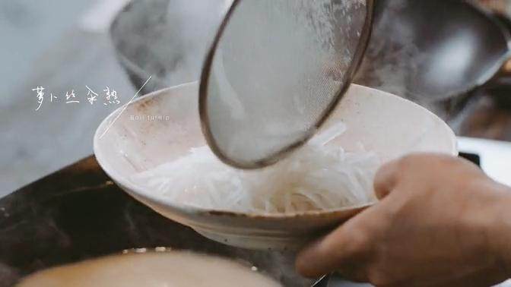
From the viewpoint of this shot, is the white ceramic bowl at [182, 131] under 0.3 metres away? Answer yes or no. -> No
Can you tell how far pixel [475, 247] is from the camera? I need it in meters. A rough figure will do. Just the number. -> 0.49
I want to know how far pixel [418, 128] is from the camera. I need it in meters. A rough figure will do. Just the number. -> 0.60
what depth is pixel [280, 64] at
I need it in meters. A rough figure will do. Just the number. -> 0.57
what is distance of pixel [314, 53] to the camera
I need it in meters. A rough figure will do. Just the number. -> 0.59
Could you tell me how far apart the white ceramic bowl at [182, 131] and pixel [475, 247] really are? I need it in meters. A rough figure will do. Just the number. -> 0.22
